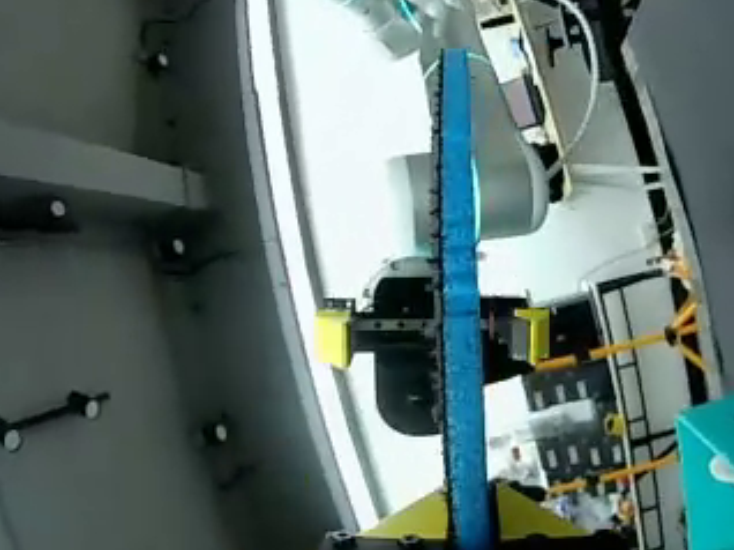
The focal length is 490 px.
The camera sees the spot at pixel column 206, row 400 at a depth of 319 cm.
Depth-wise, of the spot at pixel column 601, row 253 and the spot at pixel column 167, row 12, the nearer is the spot at pixel column 601, row 253.
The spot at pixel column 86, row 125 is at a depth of 264 cm.
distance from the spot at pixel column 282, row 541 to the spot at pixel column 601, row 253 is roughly 307 cm
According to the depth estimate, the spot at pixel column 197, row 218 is 333 cm from the camera.
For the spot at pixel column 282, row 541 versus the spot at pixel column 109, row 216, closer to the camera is the spot at pixel column 109, row 216.
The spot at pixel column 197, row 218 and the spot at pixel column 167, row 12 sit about 193 cm from each other.
